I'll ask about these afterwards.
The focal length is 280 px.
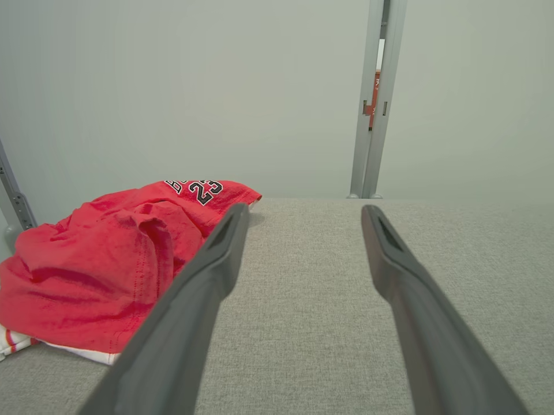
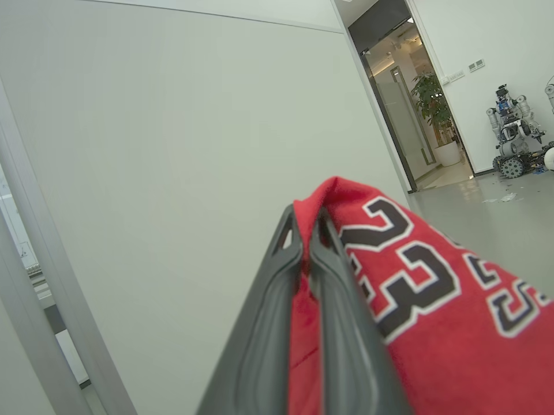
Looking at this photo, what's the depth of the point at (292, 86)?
Around 78.0 cm
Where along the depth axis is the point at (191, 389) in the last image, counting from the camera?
Around 48.3 cm
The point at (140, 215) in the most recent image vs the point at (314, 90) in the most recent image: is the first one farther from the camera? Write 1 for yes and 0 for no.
0
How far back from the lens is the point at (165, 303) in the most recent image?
Around 48.8 cm
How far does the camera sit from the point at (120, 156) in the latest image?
Around 48.5 cm
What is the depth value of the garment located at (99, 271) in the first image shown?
Around 24.7 cm
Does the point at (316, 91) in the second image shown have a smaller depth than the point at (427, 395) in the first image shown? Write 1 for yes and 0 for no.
0
